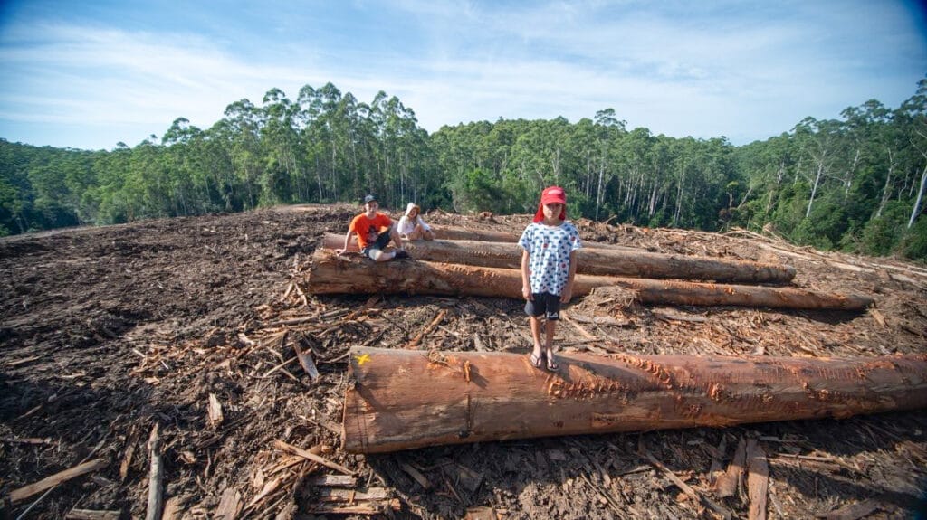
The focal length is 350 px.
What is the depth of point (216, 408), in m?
3.269
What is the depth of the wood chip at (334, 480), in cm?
272.5
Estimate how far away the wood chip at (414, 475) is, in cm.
284.2
